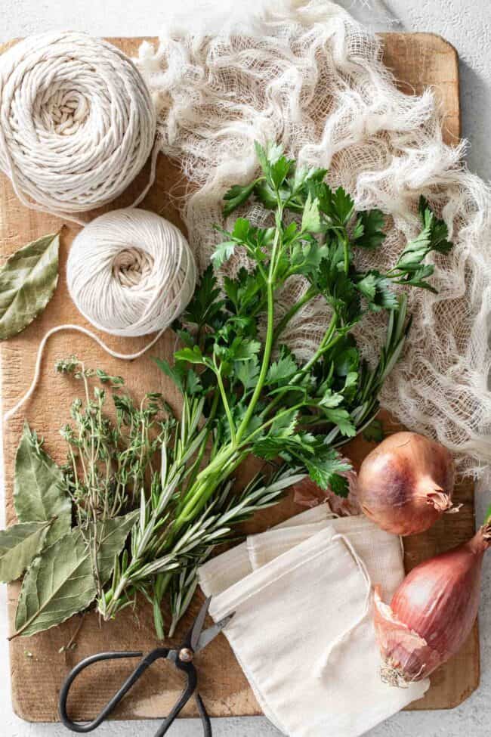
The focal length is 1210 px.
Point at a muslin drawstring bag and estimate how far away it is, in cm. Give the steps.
Location: (356, 533)
Edge pixels: (210, 562), (402, 555)
Size in the image = √((402 − 210)² + (562 − 555)²) = 192 px
True size ≈ 9.9 cm
Distance from the camera = focal length × true size ÷ size in the image = 1210 × 9.9 ÷ 192 = 62.4 cm
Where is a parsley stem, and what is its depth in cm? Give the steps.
Location: (270, 323)
Edge pixels: (238, 441), (279, 196)
Size in the image = √((279 − 238)² + (441 − 196)²) = 248 px
True size ≈ 11.6 cm
Distance from the camera = focal length × true size ÷ size in the image = 1210 × 11.6 ÷ 248 = 56.6 cm
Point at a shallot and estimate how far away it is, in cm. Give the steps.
Location: (430, 612)
Edge pixels: (385, 680), (489, 515)
Size in the image = √((489 − 385)² + (680 − 515)²) = 195 px
True size ≈ 9.6 cm
Distance from the camera = focal length × true size ÷ size in the image = 1210 × 9.6 ÷ 195 = 59.6 cm
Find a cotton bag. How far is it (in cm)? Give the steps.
Location: (240, 555)
Edge pixels: (199, 584), (328, 504)
Size in the image = √((328 − 199)² + (584 − 504)²) = 152 px
True size ≈ 7.7 cm
Distance from the camera = focal length × true size ÷ size in the image = 1210 × 7.7 ÷ 152 = 61.3 cm
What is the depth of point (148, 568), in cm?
58.9
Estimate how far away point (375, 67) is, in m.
0.617
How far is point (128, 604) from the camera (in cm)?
60.6
